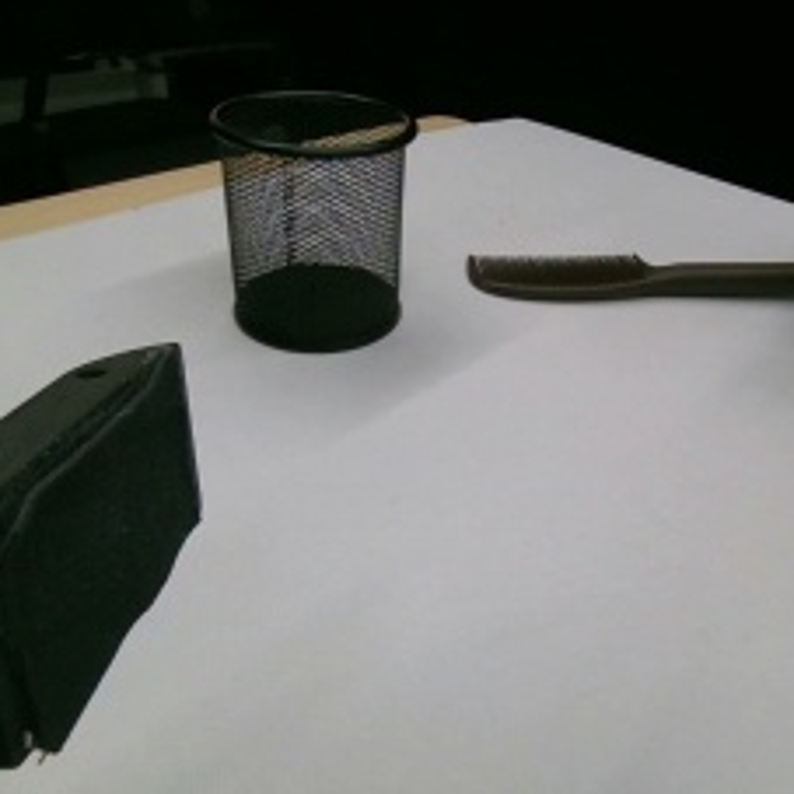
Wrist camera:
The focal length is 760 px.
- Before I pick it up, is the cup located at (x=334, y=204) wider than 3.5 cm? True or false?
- True
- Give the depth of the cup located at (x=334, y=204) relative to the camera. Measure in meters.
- ~0.321 m
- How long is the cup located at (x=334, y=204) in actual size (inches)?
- ~5.0 in
